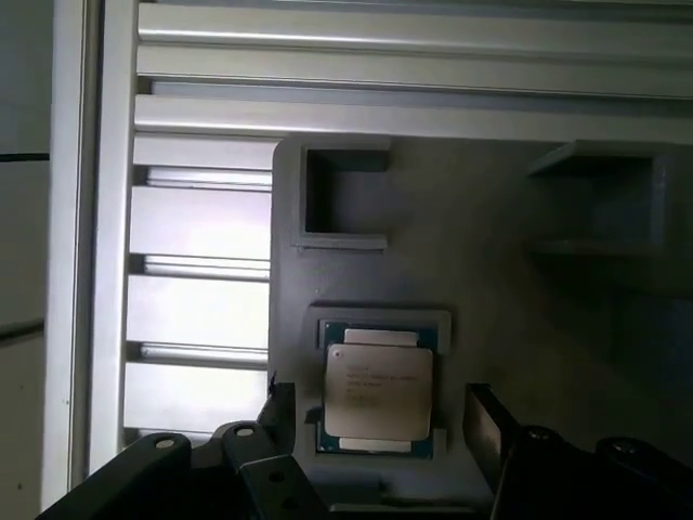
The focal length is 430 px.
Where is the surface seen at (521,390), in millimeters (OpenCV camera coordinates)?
(74, 54, 182)

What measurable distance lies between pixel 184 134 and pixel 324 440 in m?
0.144

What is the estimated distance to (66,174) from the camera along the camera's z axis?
0.619 ft

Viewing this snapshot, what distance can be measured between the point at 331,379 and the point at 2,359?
1.250 m

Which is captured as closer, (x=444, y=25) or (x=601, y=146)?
(x=601, y=146)

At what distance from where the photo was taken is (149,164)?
0.621ft

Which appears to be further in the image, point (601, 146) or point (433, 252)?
point (433, 252)

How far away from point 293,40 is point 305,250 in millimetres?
92

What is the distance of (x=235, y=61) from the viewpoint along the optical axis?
187mm

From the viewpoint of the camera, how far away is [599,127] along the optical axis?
18.2 centimetres

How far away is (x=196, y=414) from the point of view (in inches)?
7.61

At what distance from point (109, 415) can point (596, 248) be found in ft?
0.694

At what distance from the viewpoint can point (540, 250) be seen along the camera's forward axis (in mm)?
168

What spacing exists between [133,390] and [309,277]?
0.318 ft

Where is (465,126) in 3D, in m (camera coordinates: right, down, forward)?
(0.051, -0.060, 0.184)

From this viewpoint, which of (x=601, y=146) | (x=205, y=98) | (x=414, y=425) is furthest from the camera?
(x=205, y=98)

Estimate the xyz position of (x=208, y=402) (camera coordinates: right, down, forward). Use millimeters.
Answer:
(-63, 62, 193)

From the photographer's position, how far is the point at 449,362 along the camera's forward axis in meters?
0.182

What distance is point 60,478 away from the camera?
0.193 meters

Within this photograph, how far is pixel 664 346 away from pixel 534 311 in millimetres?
46

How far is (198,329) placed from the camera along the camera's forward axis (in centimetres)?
19.2

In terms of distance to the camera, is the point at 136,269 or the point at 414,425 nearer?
the point at 414,425

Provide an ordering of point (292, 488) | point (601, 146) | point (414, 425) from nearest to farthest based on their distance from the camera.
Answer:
1. point (292, 488)
2. point (601, 146)
3. point (414, 425)
